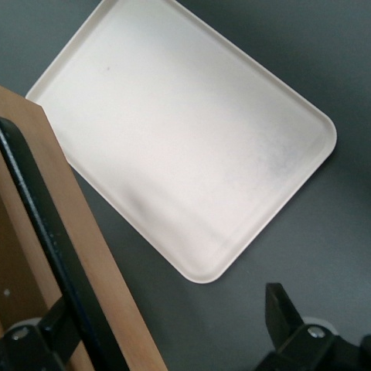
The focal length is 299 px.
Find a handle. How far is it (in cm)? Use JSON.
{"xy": [43, 233], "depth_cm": 12.1}
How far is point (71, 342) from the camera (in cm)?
12.4
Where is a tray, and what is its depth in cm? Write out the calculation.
Position in the image: (182, 139)
Opposite edges: (75, 34), (275, 214)
Apparent span = sqrt((275 - 75)^2 + (214 - 34)^2) = 269 px
True span ≈ 38.7 cm
Depth = focal length * true span / apparent span = 299 * 38.7 / 269 = 43.0 cm
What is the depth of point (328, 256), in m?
0.368
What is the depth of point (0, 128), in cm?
13.1
